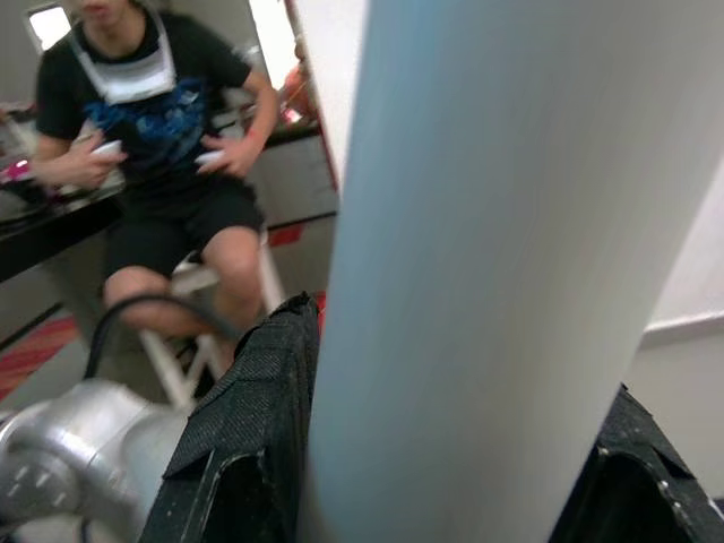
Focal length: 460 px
point [286, 361] camera distance - 3 inches.
distance camera to point [453, 236] - 2 inches.
nearest to cam (point [585, 153]|point [109, 112]) - Point [585, 153].
farther target (point [207, 448], point [114, 397]) - Point [114, 397].
Euclidean point [207, 448]–point [114, 397] - 10 inches.
distance point [453, 236] to point [57, 470] - 11 inches.
